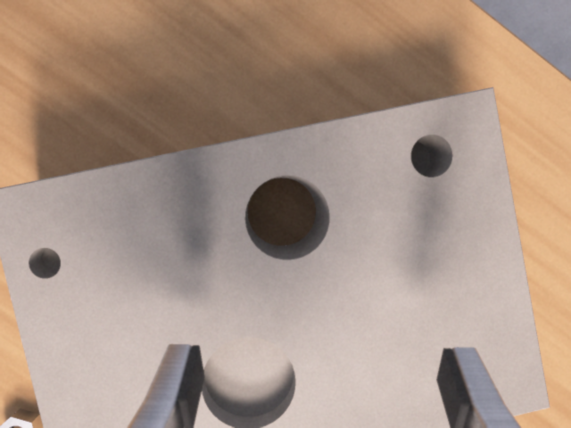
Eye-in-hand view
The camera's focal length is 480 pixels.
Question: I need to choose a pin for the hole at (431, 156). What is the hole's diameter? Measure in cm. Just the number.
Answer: 1.6

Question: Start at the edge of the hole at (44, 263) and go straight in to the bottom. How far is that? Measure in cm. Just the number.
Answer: 1.0

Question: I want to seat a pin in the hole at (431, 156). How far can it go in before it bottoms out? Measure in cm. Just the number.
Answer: 2.3

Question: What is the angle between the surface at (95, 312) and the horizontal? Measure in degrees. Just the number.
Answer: 0

